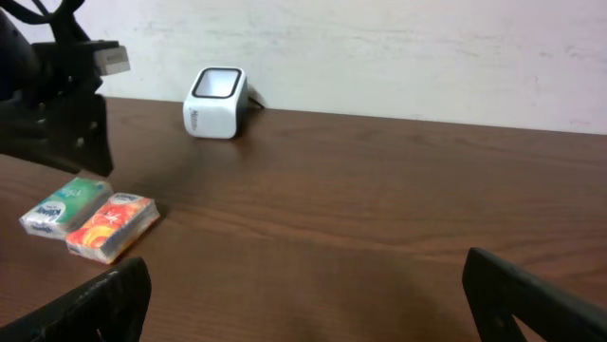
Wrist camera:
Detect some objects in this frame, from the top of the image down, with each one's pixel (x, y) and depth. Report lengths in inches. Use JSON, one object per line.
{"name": "white cube device", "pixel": [215, 106], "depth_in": 18.7}
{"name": "green small box", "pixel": [64, 212], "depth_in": 12.2}
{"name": "orange small box", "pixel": [123, 218], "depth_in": 12.0}

